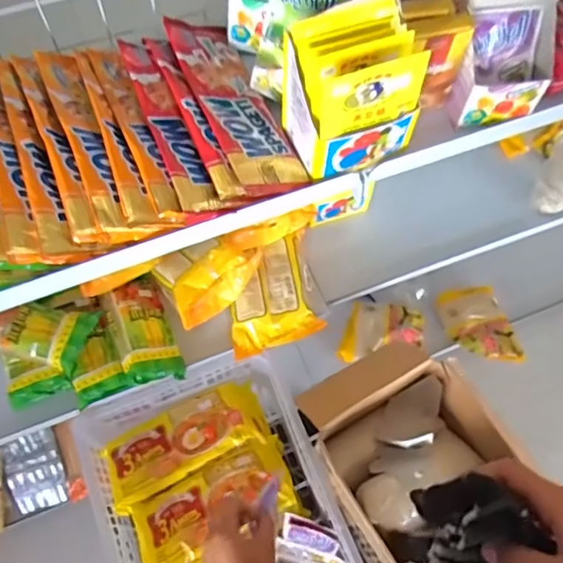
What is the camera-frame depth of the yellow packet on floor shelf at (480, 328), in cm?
124.3
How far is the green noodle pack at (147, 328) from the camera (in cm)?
79.2
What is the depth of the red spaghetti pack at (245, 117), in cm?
57.1
